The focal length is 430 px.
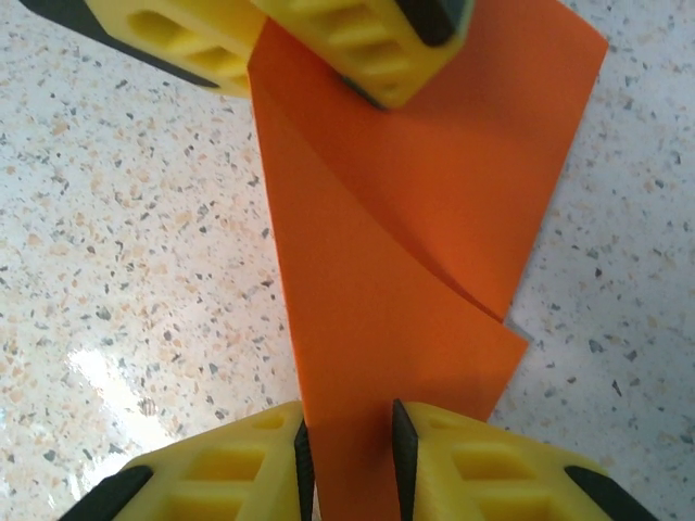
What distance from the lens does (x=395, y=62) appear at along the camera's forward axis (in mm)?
75

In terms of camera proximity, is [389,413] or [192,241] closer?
[389,413]

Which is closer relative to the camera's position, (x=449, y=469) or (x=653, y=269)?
(x=449, y=469)

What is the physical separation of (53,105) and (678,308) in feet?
0.67

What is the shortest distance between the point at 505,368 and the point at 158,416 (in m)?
0.10

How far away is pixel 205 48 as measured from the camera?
0.248 ft

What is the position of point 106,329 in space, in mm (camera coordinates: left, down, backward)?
(70, 19, -123)

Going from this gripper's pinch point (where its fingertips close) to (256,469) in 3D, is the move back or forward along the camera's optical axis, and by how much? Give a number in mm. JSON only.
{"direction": "back", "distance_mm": 23}

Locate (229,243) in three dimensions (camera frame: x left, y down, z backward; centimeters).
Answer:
(3.6, -0.6, -12.7)

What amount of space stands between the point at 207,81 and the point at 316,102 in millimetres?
25

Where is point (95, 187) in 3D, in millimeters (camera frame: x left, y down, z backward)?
(80, -25, -133)

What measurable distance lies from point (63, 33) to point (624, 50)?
0.628 ft

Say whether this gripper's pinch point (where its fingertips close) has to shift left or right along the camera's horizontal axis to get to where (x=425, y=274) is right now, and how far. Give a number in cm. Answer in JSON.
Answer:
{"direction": "right", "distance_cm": 1.8}

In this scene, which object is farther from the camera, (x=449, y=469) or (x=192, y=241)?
(x=192, y=241)

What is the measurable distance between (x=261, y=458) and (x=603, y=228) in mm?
114

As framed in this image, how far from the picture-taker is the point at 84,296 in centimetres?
12.5

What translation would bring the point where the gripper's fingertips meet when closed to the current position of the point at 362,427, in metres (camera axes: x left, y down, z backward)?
(-0.002, 0.002, -0.003)

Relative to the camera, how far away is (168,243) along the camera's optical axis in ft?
0.42

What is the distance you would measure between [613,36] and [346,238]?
12.2 centimetres

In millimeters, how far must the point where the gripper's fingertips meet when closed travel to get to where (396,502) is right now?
29

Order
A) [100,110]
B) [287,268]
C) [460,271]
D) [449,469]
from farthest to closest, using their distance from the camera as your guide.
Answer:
[100,110] → [460,271] → [287,268] → [449,469]

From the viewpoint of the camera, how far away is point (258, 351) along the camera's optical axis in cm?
12.0

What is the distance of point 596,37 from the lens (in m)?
0.14

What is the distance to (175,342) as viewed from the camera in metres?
0.12

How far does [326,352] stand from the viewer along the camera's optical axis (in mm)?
89

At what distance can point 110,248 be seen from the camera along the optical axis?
0.13 metres

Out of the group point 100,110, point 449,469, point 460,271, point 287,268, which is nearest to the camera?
point 449,469
